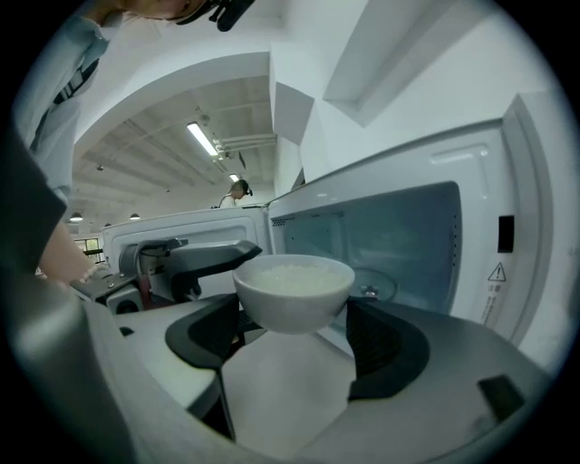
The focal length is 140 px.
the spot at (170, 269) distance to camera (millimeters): 92
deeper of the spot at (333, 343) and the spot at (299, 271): spot at (333, 343)
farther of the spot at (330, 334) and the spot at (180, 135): spot at (180, 135)
